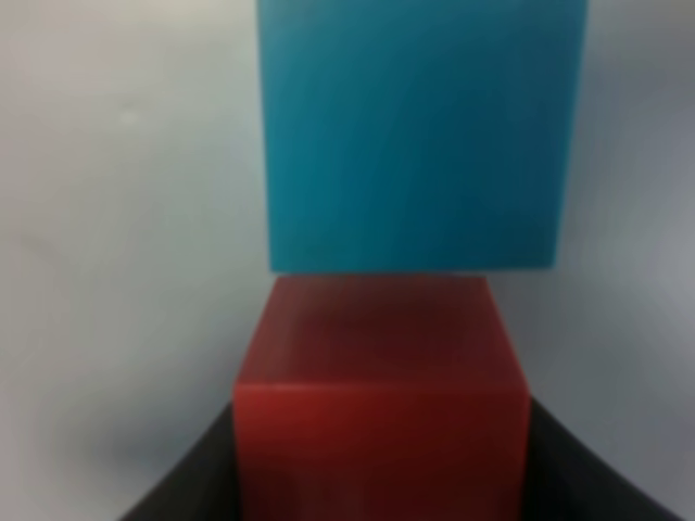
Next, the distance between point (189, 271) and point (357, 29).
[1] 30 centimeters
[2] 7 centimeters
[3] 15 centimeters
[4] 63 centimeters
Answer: 2
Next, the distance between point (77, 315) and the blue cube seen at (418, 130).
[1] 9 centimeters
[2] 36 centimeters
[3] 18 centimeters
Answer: 1
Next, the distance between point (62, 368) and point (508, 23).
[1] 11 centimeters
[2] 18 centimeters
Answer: 1
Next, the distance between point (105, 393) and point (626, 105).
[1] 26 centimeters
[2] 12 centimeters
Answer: 2
